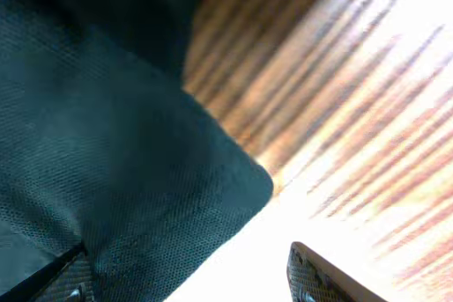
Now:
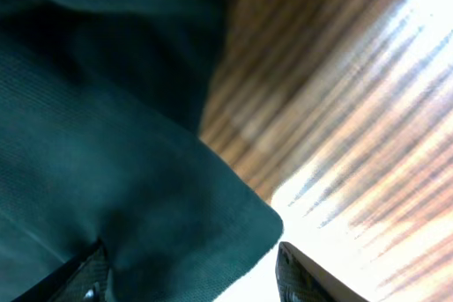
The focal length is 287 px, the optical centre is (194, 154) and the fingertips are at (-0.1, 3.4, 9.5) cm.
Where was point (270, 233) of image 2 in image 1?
[255, 192]
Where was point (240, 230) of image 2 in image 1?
[221, 190]
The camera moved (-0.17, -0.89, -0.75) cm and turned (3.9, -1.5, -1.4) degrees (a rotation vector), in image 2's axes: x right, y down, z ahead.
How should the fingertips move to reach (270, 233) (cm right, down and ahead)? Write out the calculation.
Match in image 1: (255, 192)
Lens distortion: small
Corrected for the turn = (255, 192) rotated by (-3.9, 1.5, 1.4) degrees = (262, 214)
Disparity in y = 214 − 233 = -19 px
Pixels from centre = 214 − 154 = 60 px
Depth = (focal length × move down − pixels from centre × move ahead) ÷ disparity = (287 × (-0.89) − 60 × (-0.75)) ÷ (-19) = (-255.43 − (-45)) ÷ (-19) = -210.43 ÷ (-19) = 11.1 cm
Right of the camera = (x − centre x) × depth ÷ focal length = (270 − 194) × 11.1 ÷ 287 = 2.9 cm
Down from the camera = (y − centre y) × depth ÷ focal length = (233 − 154) × 11.1 ÷ 287 = 3.1 cm
From the fingertips = (right, down, depth) − fingertips = (2.9, 3.1, 11.1) − (-0.1, 3.4, 9.5) = (3.0, -0.3, 1.6) cm
If I closed now, would that point be between the fingertips? no
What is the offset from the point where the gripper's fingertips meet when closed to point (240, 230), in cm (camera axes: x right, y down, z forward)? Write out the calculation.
Match in image 1: (221, 190)
Lens distortion: small
Corrected for the turn = (221, 190) rotated by (-3.9, 1.5, 1.4) degrees = (228, 211)
Disparity in y = 211 − 230 = -19 px
Pixels from centre = 211 − 154 = 57 px
Depth = (focal length × move down − pixels from centre × move ahead) ÷ disparity = (287 × (-0.89) − 57 × (-0.75)) ÷ (-19) = (-255.43 − (-42.75)) ÷ (-19) = -212.68 ÷ (-19) = 11.2 cm
Right of the camera = (x − centre x) × depth ÷ focal length = (240 − 194) × 11.2 ÷ 287 = 1.8 cm
Down from the camera = (y − centre y) × depth ÷ focal length = (230 − 154) × 11.2 ÷ 287 = 3.0 cm
From the fingertips = (right, down, depth) − fingertips = (1.8, 3.0, 11.2) − (-0.1, 3.4, 9.5) = (1.9, -0.4, 1.7) cm
If I closed now, would that point be between the fingertips? no
